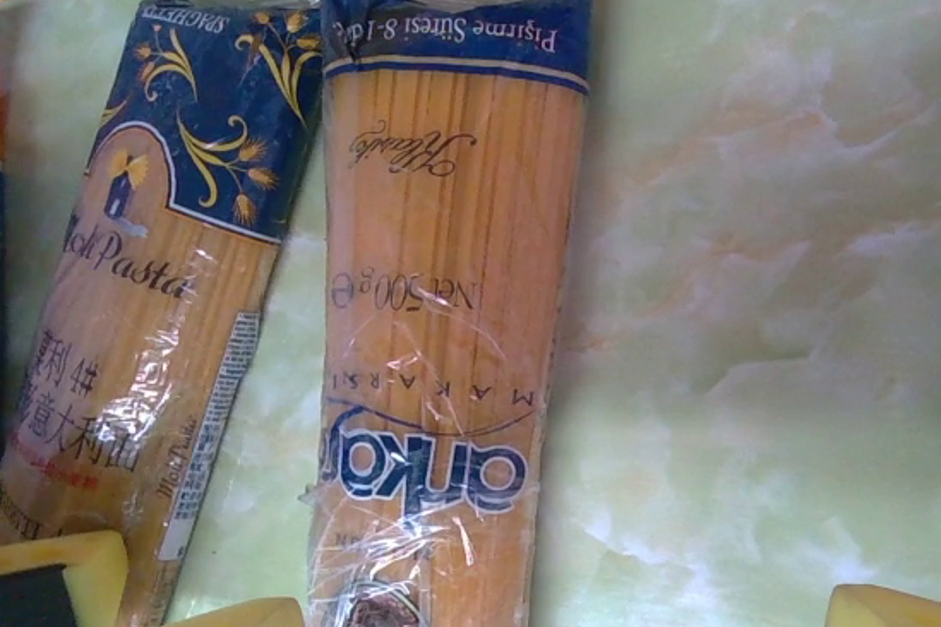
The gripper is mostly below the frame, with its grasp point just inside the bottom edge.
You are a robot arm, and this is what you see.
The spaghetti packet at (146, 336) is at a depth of 20.6 cm.
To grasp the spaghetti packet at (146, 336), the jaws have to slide left.
